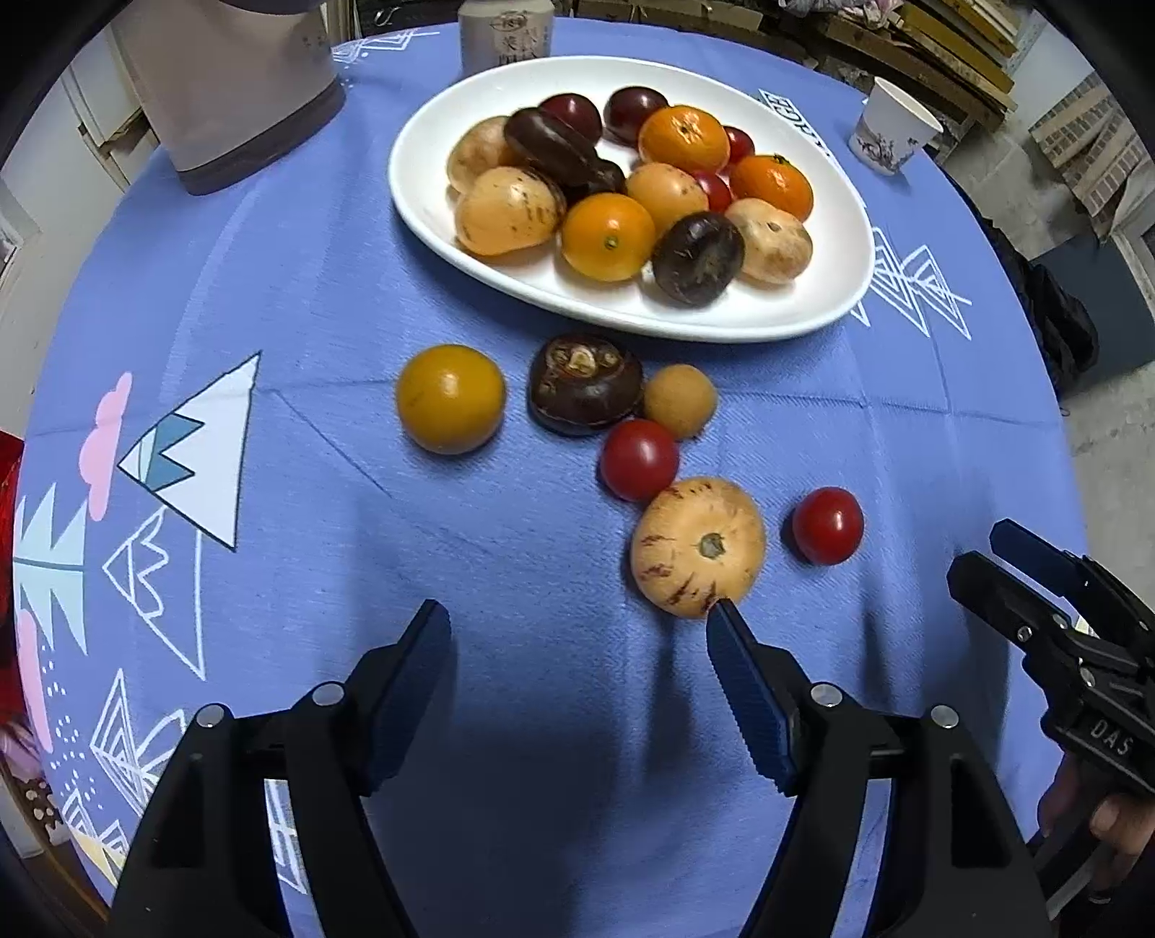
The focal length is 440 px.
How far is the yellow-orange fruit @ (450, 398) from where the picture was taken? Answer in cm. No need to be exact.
~13 cm

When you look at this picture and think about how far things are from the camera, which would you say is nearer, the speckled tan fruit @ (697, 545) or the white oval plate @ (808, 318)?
The speckled tan fruit

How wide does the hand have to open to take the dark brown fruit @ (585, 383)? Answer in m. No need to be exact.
~0.04 m

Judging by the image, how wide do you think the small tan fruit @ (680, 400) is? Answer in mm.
~26 mm

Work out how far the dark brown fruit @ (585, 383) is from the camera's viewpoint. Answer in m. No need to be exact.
~0.15 m

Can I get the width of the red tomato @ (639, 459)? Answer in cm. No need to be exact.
~3 cm

